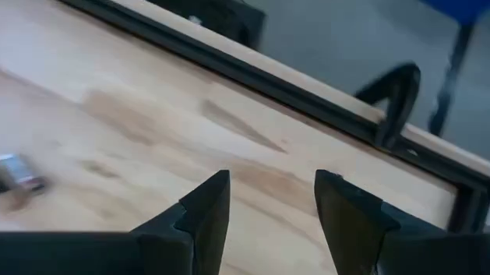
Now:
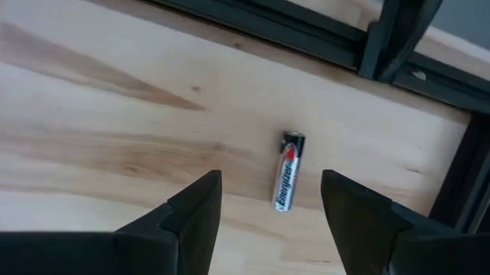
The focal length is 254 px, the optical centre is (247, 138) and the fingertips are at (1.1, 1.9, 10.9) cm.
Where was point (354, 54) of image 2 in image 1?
[369, 132]
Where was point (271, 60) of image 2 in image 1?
[324, 133]
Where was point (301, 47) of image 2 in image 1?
[341, 126]
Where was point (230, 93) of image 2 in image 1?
[301, 147]
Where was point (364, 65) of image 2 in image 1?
[376, 139]
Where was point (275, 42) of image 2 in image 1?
[327, 122]
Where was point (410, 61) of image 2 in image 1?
[405, 143]
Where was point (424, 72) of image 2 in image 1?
[415, 151]
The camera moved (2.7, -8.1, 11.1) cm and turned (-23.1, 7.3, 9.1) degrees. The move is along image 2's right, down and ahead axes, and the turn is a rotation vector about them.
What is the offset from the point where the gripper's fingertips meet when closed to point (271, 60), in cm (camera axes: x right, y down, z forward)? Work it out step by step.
In image 1: (324, 133)
Lens distortion: small
Corrected for the turn = (324, 133) rotated by (23.1, -7.3, -9.1) degrees = (285, 15)
Parallax in y = 15 - 60 = -45 px
Pixels from centre = 15 - 138 = -123 px
Depth = (focal length × move down - pixels from centre × move ahead) / parallax = (254 × (-8.1) - (-123) × 11.1) / (-45) = (-2057.4 - (-1365.3)) / (-45) = -692.1 / (-45) = 15.4 cm
Right of the camera = (x - centre x) × depth / focal length = (271 - 247) × 15.4 / 254 = 1.5 cm
Down from the camera = (y - centre y) × depth / focal length = (60 - 138) × 15.4 / 254 = -4.7 cm
Offset = (right, down, depth) - fingertips = (1.5, -4.7, 15.4) - (1.1, 1.9, 10.9) = (0.4, -6.6, 4.5) cm
Between the fingers? no
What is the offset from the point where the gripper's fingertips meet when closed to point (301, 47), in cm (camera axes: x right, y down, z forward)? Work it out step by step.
In image 1: (341, 126)
Lens distortion: small
Corrected for the turn = (341, 126) rotated by (23.1, -7.3, -9.1) degrees = (302, 4)
Parallax in y = 4 - 47 = -43 px
Pixels from centre = 4 - 138 = -134 px
Depth = (focal length × move down - pixels from centre × move ahead) / parallax = (254 × (-8.1) - (-134) × 11.1) / (-43) = (-2057.4 - (-1487.4)) / (-43) = -570 / (-43) = 13.3 cm
Right of the camera = (x - centre x) × depth / focal length = (301 - 247) × 13.3 / 254 = 2.8 cm
Down from the camera = (y - centre y) × depth / focal length = (47 - 138) × 13.3 / 254 = -4.8 cm
Offset = (right, down, depth) - fingertips = (2.8, -4.8, 13.3) - (1.1, 1.9, 10.9) = (1.7, -6.7, 2.4) cm
Between the fingers? no
